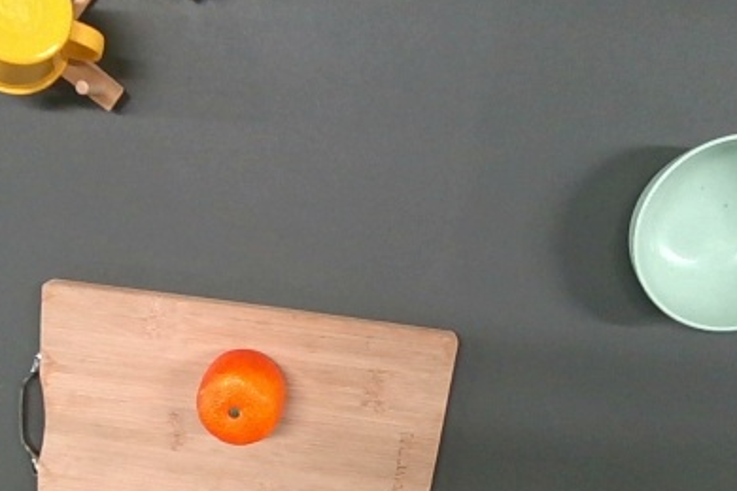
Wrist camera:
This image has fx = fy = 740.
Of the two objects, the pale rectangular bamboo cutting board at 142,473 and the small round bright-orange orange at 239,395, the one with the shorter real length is the small round bright-orange orange.
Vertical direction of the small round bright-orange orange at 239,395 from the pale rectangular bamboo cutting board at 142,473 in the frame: up
